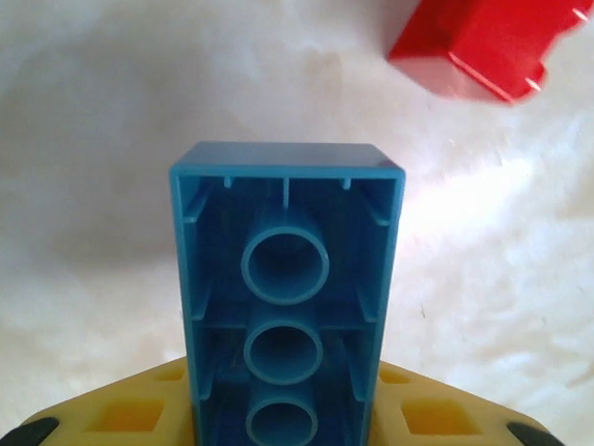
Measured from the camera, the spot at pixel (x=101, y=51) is 97mm away.
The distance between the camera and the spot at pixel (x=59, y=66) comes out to 97mm.
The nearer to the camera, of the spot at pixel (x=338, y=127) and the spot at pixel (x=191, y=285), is the spot at pixel (x=191, y=285).
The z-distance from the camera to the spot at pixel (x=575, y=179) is 134mm.
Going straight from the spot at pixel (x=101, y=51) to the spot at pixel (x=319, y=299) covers 79mm.
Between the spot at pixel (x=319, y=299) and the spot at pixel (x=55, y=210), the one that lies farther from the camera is the spot at pixel (x=55, y=210).
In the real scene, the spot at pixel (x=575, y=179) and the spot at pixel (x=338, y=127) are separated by 81mm, point to point.
